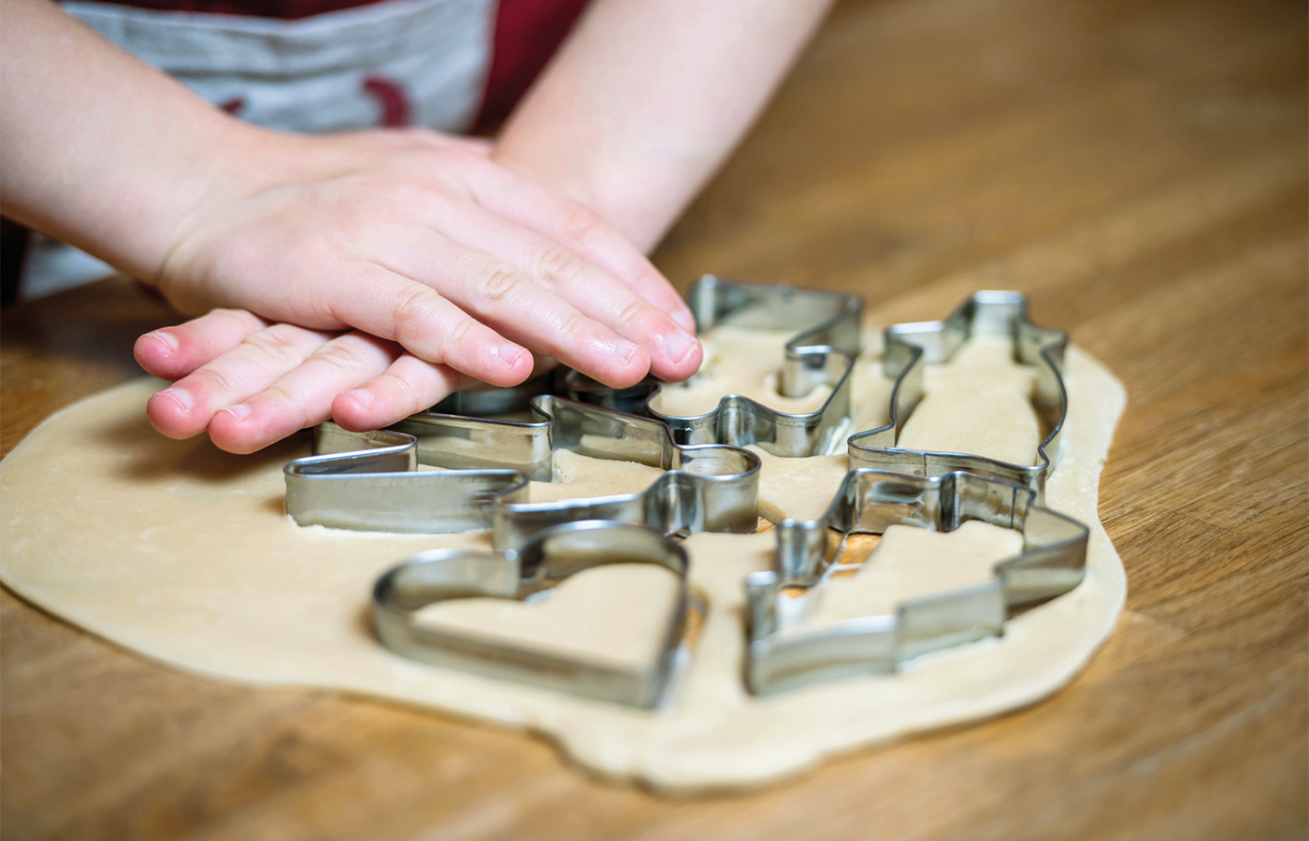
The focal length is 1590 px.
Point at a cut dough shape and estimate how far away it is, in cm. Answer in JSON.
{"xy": [573, 616], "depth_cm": 26.2}
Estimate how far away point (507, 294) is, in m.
0.320
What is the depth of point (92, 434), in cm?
33.2
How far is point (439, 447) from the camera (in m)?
0.315
